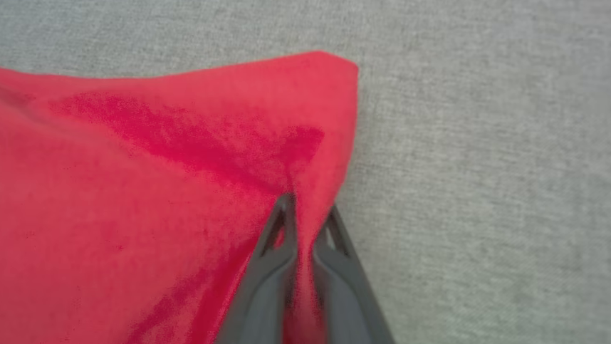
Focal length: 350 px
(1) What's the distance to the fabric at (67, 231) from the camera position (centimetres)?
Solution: 11.0 centimeters
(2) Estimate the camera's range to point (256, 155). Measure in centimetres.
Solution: 11.0 centimeters
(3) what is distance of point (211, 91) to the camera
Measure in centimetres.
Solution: 11.5 centimeters
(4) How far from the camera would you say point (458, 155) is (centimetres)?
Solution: 11.2 centimeters
